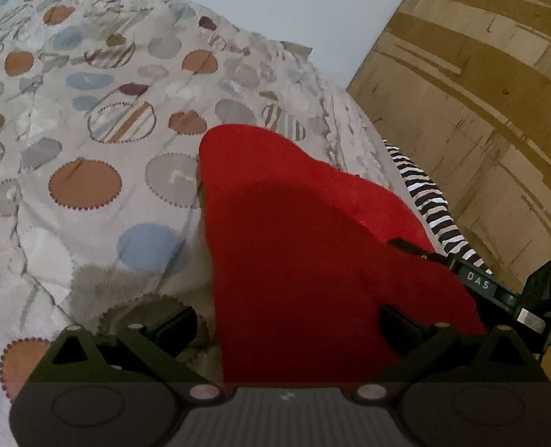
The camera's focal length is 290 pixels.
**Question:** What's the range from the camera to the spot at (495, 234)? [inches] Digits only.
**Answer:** 25.1

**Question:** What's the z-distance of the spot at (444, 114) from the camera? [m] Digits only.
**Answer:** 0.840

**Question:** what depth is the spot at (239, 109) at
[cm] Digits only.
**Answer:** 37.2

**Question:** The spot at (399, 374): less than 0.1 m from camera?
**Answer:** yes

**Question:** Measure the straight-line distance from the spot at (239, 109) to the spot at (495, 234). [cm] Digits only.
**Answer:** 74.6

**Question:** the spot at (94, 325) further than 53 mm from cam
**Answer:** yes

